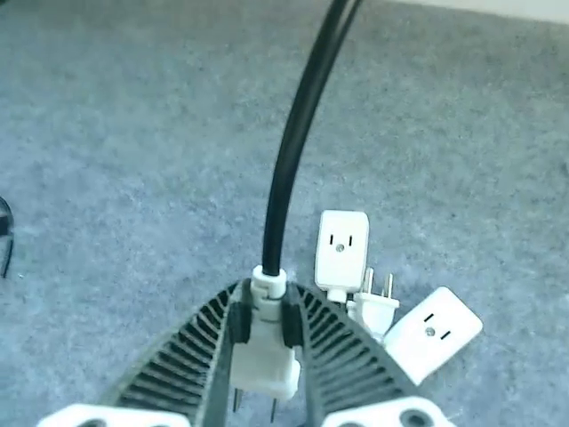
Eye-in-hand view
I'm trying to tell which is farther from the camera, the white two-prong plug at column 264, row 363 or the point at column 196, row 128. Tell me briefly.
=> the point at column 196, row 128
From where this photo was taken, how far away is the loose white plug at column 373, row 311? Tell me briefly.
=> 21.8 cm.
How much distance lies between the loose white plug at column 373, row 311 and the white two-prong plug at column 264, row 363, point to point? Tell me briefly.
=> Looks like 10.7 cm.
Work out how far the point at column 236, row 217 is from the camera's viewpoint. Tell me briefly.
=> Looks like 29.3 cm.
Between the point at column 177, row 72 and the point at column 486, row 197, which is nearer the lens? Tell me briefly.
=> Going with the point at column 486, row 197.
